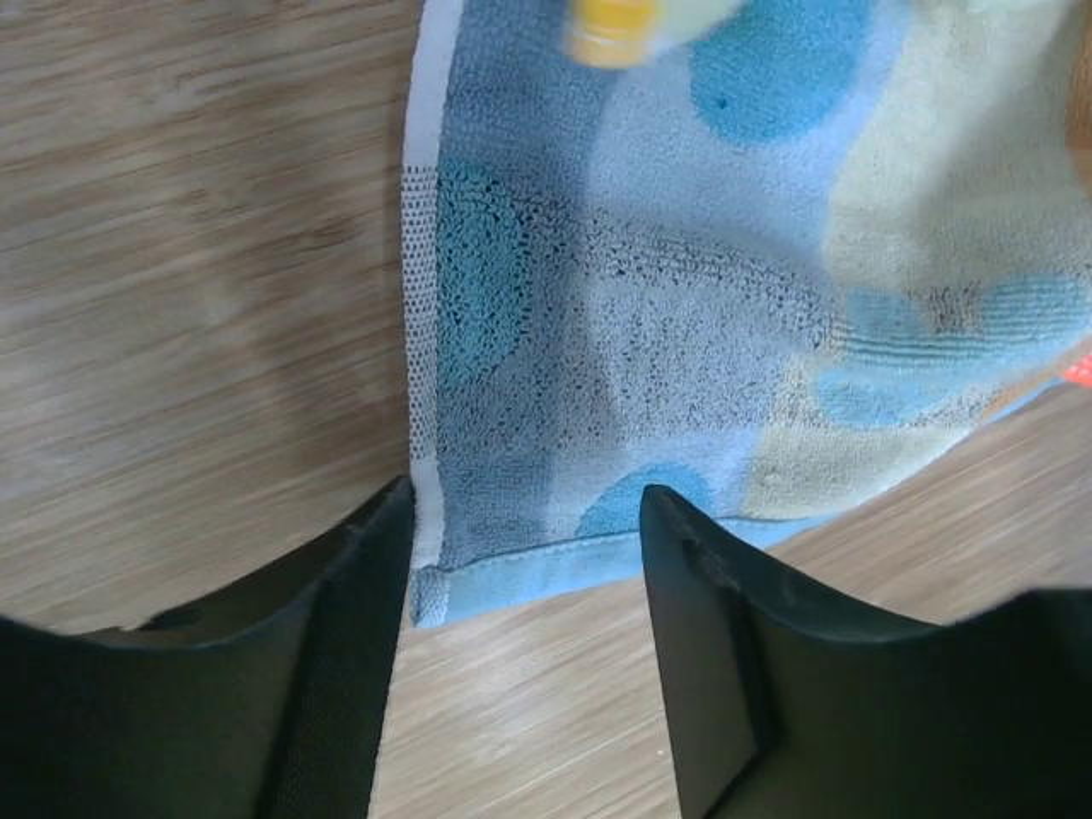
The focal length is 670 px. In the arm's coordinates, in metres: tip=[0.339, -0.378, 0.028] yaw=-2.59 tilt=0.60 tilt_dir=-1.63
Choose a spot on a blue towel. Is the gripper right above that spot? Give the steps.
Blue towel: pixel (683, 307)
Going straight down, the gripper lands at: (518, 476)
Offset right in the image ≈ 0.037 m
Offset up in the image ≈ 0.038 m
Image right, in the arm's axes = (cos(yaw), sin(yaw)) = (cos(-2.59), sin(-2.59)) = (-0.852, -0.524)
Image up, in the arm's axes = (-sin(yaw), cos(yaw)) = (0.524, -0.852)
Move = offset right × image right + offset up × image up = 0.037 × (-0.852, -0.524) + 0.038 × (0.524, -0.852) = (-0.012, -0.052) m
New position = tip + move = (0.339, -0.378) + (-0.012, -0.052) = (0.327, -0.430) m
Length of the move = √((-0.012)² + (-0.052)²) = 0.053 m
Lined up (within 0.02 m)? 0.053 ≥ 0.02, so no
